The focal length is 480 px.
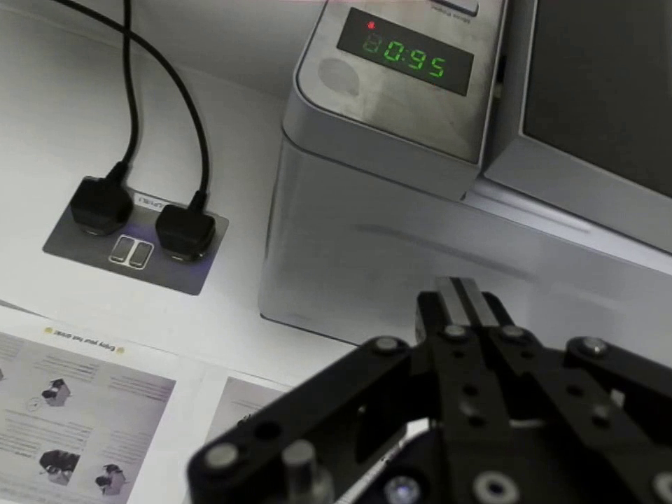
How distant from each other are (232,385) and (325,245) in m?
0.231

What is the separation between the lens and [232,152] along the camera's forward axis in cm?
53.2

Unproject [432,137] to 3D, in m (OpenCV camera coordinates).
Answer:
(0.037, -0.044, 0.182)

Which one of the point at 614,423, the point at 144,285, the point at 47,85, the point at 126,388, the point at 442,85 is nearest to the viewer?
the point at 614,423

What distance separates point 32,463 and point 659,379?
0.453 meters

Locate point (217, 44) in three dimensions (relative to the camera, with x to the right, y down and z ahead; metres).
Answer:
(-0.125, -0.221, 0.517)

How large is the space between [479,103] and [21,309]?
0.431 meters

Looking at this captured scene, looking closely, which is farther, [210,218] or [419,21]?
[210,218]

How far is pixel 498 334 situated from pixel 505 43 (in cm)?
14.8

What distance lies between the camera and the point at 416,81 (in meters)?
0.191

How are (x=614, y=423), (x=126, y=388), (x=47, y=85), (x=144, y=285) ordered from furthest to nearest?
(x=47, y=85), (x=144, y=285), (x=126, y=388), (x=614, y=423)

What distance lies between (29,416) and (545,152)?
0.441m

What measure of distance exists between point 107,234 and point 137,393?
0.154 metres

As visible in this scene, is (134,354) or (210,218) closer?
(134,354)

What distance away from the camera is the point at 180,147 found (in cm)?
52.3

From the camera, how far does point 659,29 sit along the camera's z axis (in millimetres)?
206

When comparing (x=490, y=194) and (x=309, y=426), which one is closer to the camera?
(x=309, y=426)

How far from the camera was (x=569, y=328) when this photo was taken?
0.928ft

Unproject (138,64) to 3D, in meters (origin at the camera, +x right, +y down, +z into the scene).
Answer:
(-0.221, -0.211, 0.551)

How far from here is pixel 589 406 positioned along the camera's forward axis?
9.0 centimetres

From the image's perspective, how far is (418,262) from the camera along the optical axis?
26.1 cm

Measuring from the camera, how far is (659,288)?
0.716 feet

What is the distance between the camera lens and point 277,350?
46.2cm
